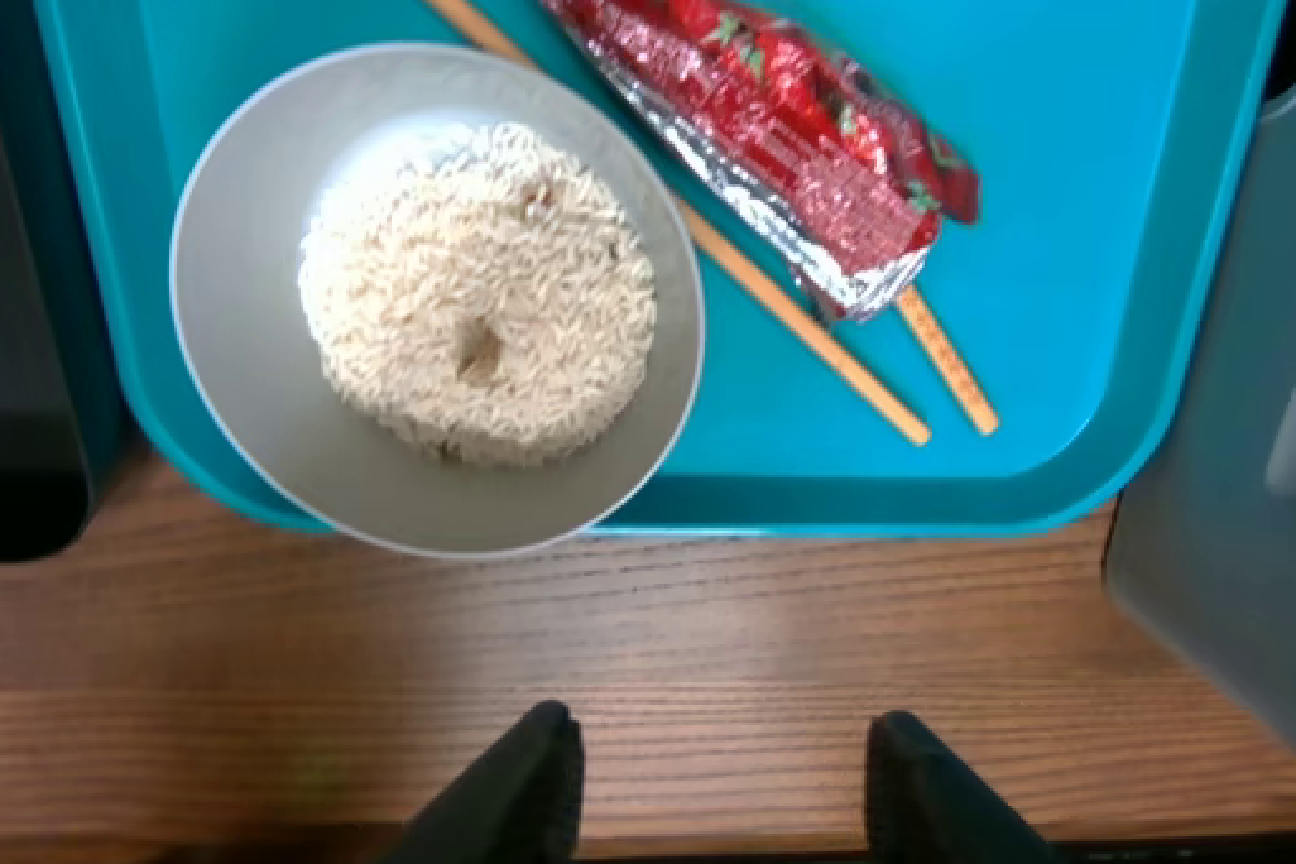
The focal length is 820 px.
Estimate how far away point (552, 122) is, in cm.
20.3
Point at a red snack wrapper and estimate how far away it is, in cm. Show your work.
Position in the image: (812, 150)
Edge pixels: (695, 171), (820, 46)
Apparent span = sqrt((820 - 695)^2 + (171 - 46)^2) = 177 px
Real span: about 4.2 cm
Depth = focal length * real span / apparent span = 820 * 4.2 / 177 = 19.5 cm
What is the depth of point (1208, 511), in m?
0.240
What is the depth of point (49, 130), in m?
0.189
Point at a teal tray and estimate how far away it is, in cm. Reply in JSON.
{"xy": [1087, 89], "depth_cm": 22.6}
